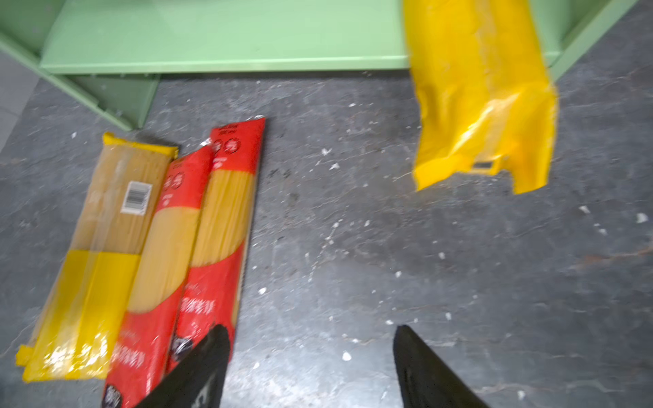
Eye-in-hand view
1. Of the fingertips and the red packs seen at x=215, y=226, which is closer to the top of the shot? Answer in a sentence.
The red packs seen at x=215, y=226 is nearer the top of the shot than the fingertips.
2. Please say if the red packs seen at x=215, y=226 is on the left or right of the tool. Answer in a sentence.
The side of the gripper that the red packs seen at x=215, y=226 is on is the left.
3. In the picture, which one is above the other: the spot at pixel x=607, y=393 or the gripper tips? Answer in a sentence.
In the picture, the gripper tips are above the spot at pixel x=607, y=393.
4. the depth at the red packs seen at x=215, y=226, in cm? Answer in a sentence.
The camera sees the red packs seen at x=215, y=226 at a depth of 26.2 cm.
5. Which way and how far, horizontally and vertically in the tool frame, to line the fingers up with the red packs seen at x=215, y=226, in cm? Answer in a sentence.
In the gripper frame, pointing the fingers straight at the red packs seen at x=215, y=226 calls for a shift of 11.5 cm to the left and 5.0 cm down.
